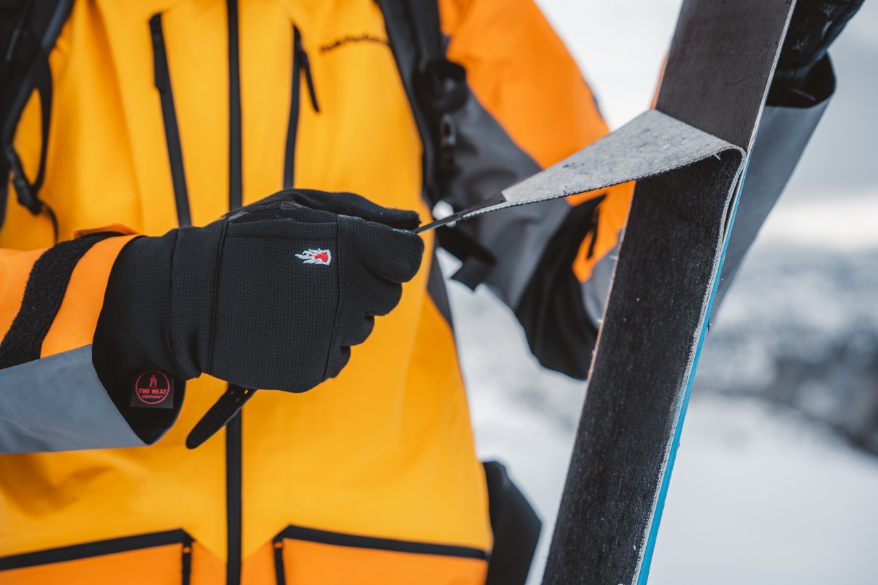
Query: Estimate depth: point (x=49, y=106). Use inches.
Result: Estimated at 18.6 in.
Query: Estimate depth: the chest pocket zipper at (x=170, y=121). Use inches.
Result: Estimated at 18.9 in.
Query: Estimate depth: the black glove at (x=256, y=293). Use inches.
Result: Estimated at 15.1 in.
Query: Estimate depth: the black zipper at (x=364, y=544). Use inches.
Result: Estimated at 19.3 in.
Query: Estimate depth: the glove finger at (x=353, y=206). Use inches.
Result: Estimated at 16.1 in.
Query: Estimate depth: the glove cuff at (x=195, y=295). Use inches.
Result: Estimated at 15.1 in.
